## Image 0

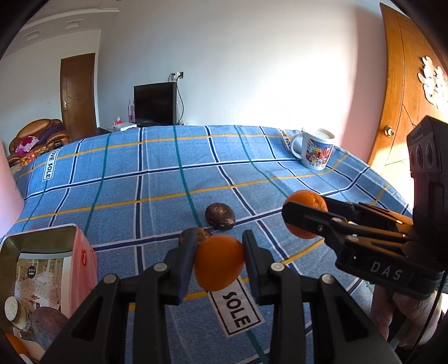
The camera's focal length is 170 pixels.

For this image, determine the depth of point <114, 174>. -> Close to 27.9 cm.
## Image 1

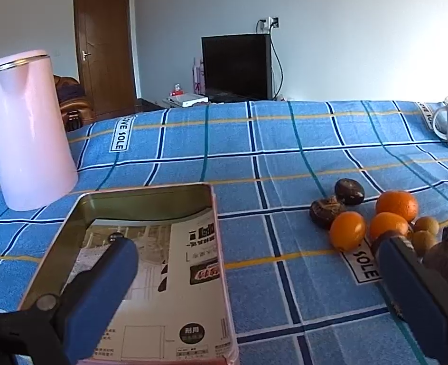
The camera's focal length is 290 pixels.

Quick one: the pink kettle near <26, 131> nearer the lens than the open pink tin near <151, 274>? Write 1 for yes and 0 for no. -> 0
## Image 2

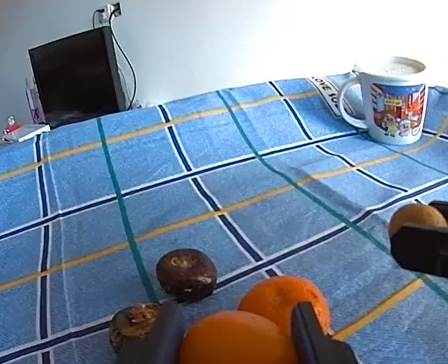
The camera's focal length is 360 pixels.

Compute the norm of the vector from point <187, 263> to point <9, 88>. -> Just about 307.3 cm.
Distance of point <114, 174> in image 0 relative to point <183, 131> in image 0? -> Just about 18.0 cm.
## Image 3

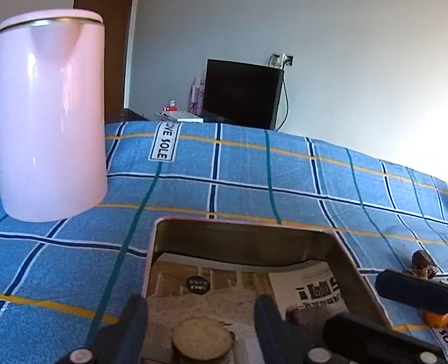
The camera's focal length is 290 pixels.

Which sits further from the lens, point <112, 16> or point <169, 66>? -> It's point <112, 16>.
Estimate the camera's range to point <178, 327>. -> About 13.6 cm from the camera.
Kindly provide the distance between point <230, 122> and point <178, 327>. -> About 193.6 cm.
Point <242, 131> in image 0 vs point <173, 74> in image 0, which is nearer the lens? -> Point <242, 131> in image 0, I think.
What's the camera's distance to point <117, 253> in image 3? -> Close to 22.7 cm.
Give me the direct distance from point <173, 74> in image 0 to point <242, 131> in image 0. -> Roughly 149.9 cm.
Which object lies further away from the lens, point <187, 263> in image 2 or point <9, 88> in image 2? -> point <9, 88> in image 2
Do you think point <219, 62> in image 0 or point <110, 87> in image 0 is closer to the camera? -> I'd say point <219, 62> in image 0.
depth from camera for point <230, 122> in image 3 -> Maybe 200.4 cm.
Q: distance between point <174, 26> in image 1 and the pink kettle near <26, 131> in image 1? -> approx 299.5 cm
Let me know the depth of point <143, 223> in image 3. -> The depth is 27.4 cm.
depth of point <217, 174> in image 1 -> 42.1 cm or so.
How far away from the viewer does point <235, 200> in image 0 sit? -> That's 26.4 cm.
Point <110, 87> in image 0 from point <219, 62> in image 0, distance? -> Approximately 256.1 cm.
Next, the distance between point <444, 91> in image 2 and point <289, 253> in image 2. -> 38.3 cm
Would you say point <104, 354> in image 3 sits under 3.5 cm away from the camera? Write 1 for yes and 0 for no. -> 0
